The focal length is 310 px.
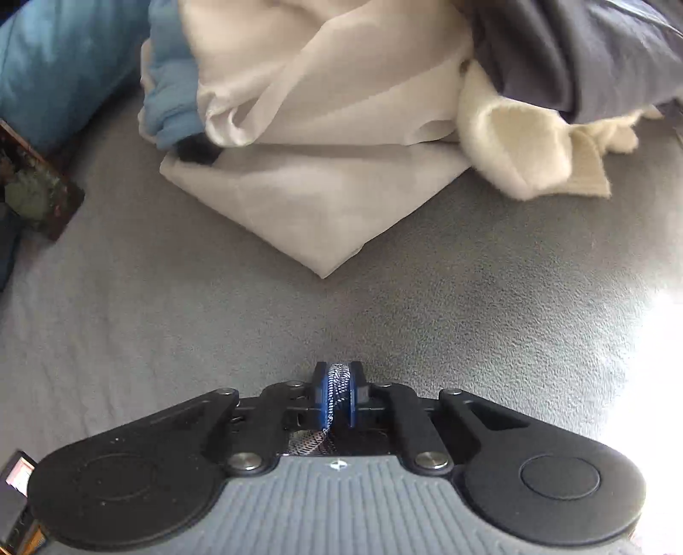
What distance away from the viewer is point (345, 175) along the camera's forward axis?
0.507 feet

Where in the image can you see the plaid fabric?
[337,376]

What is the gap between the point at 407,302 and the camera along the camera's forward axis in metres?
0.16

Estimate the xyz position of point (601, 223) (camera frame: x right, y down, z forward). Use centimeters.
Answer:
(16.5, -4.4, 14.8)

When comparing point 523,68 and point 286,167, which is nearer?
point 523,68

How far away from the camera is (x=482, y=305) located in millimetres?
154

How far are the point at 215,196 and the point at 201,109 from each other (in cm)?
5.6

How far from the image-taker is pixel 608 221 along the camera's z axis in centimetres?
14.7

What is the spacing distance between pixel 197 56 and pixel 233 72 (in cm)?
3.4

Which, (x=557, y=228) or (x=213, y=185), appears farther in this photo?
(x=213, y=185)

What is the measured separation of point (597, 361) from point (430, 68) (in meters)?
0.18

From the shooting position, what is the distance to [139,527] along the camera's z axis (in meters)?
0.03

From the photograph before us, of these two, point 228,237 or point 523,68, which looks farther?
point 228,237

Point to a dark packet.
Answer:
(33, 192)

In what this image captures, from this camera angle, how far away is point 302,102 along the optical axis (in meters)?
0.14

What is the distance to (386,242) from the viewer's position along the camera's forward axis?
0.17 metres

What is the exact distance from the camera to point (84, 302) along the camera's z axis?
209mm

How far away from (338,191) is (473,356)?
0.11 m

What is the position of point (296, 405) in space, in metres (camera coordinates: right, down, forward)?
(-0.014, 0.035, 0.094)
